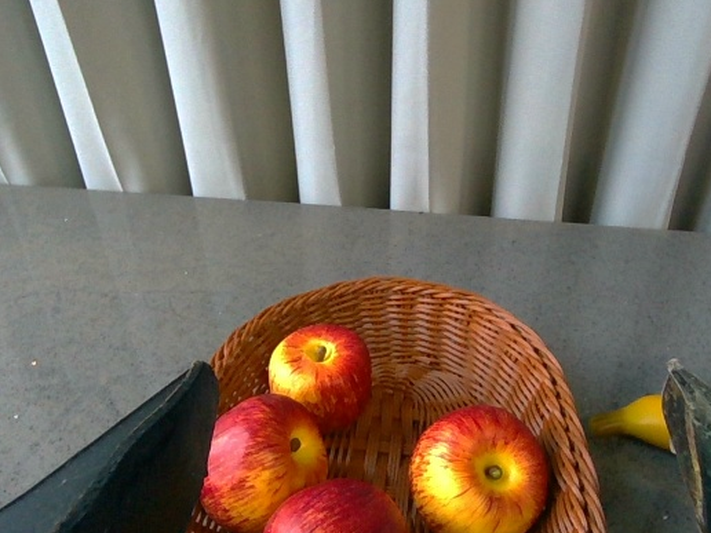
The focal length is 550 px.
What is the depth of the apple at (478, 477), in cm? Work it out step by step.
Physical span ~ 7.0 cm
Opposite edges: (429, 428), (528, 527)
Span in pixels = sqrt((528 - 429)**2 + (527 - 428)**2) = 140 px
Distance = focal length * physical span / span in pixels = 550 * 7.0 / 140 = 27.5 cm
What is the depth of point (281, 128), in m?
0.71
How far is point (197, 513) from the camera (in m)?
0.30
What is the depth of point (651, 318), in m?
0.51
